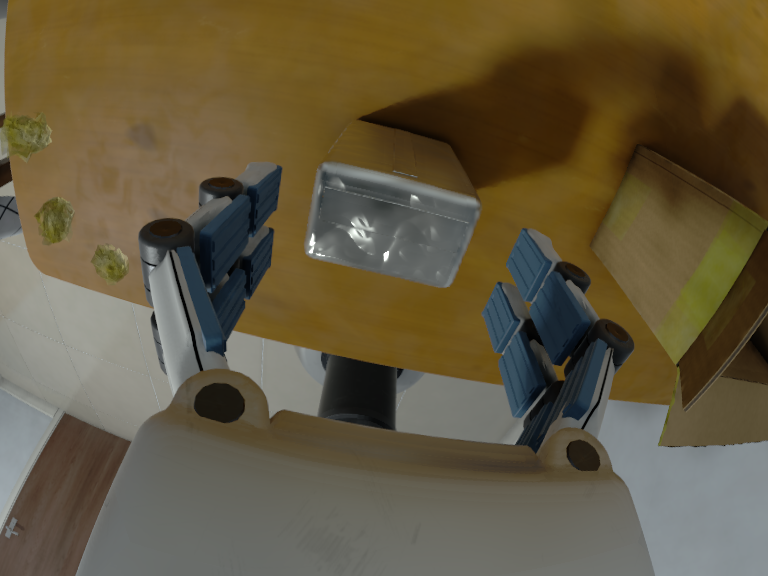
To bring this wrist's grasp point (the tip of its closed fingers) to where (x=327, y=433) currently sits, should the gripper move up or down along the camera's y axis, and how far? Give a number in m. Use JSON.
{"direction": "down", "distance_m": 0.035}

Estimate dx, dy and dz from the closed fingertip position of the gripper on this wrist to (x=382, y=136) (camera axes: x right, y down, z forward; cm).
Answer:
(-0.4, -7.8, 6.3)

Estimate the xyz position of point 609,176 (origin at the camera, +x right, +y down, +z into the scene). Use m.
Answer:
(0.181, -0.090, 0.255)

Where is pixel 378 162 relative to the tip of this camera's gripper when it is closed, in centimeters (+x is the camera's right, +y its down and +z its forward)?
(-0.6, -4.4, 1.4)

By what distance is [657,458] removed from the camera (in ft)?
2.605

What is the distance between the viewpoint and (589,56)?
0.205 meters

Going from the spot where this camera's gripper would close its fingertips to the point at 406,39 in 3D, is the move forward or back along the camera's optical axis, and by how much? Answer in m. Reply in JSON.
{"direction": "forward", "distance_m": 0.063}

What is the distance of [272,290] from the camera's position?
1.083 feet

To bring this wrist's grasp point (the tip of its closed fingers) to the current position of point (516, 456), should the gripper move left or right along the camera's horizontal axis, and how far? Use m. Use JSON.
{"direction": "right", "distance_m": 0.020}

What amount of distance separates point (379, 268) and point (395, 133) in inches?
4.05

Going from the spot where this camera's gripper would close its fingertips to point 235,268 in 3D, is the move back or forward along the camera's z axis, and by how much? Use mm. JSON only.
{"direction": "back", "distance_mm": 22}

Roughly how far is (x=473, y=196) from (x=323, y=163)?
0.216 ft

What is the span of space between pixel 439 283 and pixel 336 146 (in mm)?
83

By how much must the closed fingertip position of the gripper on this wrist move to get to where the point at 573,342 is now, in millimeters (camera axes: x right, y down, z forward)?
(54, 29, -45)

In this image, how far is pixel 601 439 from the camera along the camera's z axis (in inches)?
41.78

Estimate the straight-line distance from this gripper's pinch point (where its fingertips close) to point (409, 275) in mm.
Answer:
30

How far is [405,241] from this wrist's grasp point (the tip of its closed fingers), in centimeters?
2.1

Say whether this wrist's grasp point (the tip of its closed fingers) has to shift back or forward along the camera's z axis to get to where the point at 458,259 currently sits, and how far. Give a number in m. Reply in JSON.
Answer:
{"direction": "forward", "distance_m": 0.023}

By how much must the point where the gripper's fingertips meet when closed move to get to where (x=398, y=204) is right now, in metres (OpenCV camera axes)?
(0.003, -0.023, 0.008)

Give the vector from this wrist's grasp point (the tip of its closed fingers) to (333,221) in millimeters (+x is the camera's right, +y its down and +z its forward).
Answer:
(-25, -17, 13)
